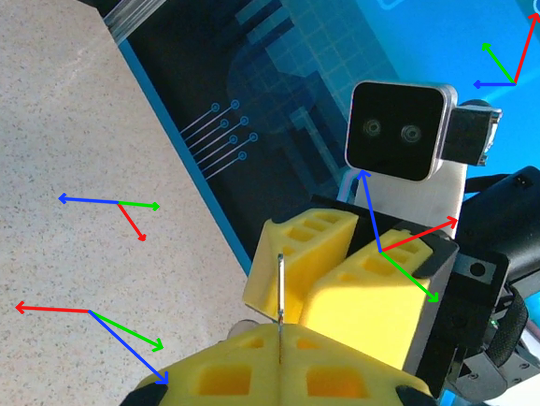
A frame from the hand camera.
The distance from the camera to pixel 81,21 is six hundred forty-five millimetres.
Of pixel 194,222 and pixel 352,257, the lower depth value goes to pixel 352,257.
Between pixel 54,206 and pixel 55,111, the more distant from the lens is pixel 55,111.
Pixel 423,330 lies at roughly one hundred nineteen millimetres from the camera.
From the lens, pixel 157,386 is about sixty-two millimetres away.
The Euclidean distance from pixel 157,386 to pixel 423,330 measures ninety-one millimetres.
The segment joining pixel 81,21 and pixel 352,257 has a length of seven hundred nineteen millimetres.
